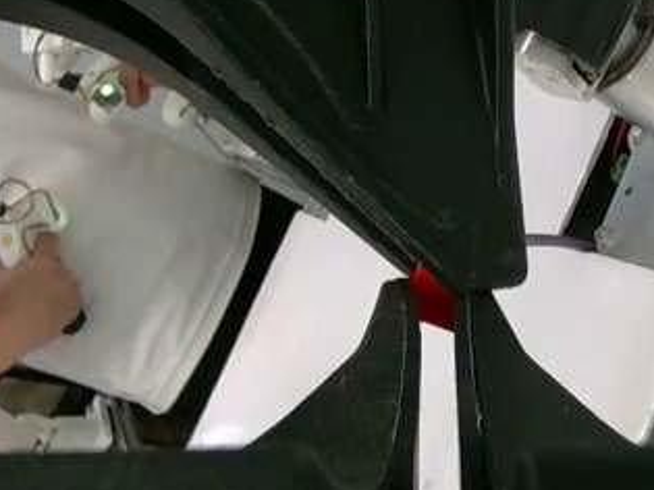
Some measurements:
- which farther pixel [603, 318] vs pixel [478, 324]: Pixel [603, 318].
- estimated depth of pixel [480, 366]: 10.0 cm.
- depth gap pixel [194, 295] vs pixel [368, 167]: 90.9 cm.
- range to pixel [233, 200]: 106.6 cm.
